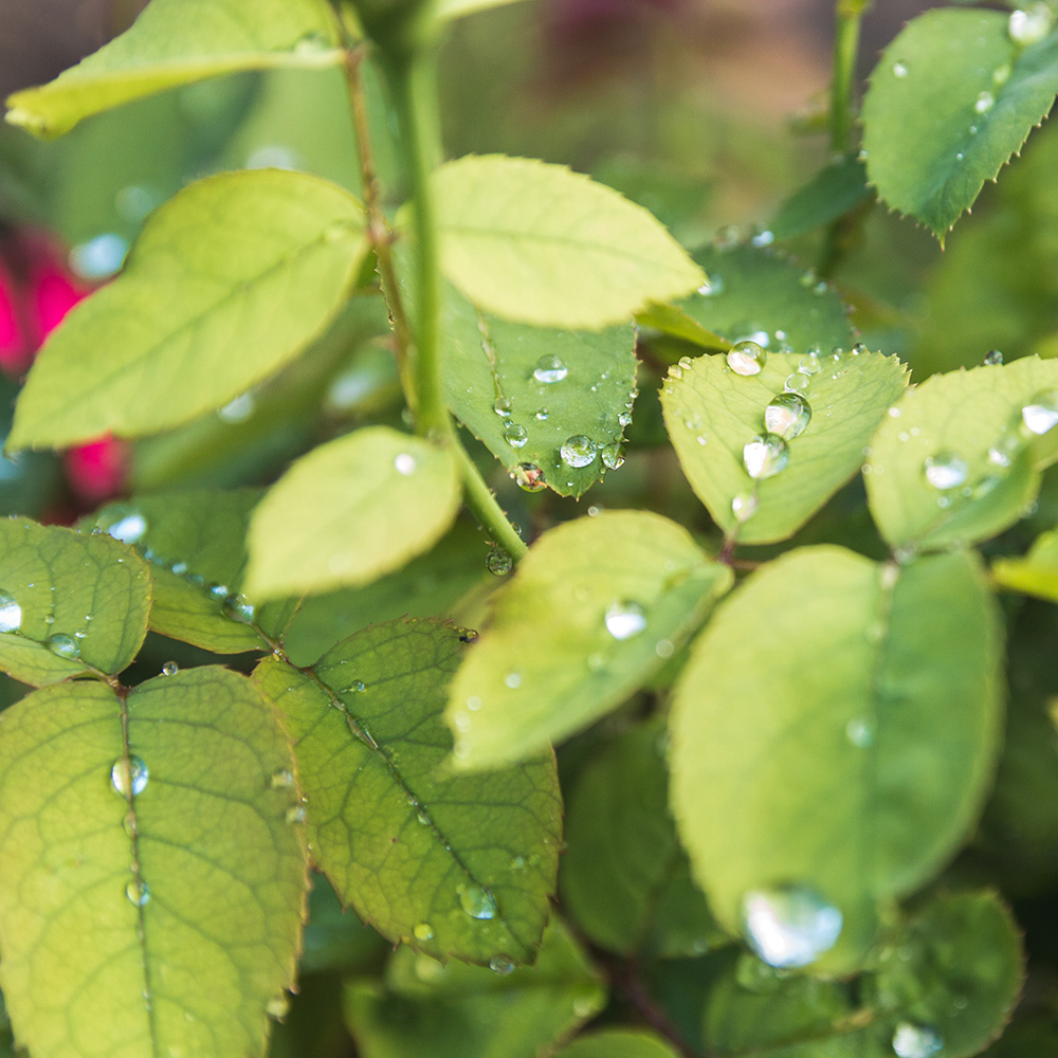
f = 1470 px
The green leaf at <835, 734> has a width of 2.8 cm.
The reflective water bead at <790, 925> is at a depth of 12.4 cm.
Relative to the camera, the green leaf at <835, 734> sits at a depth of 13.0 cm.
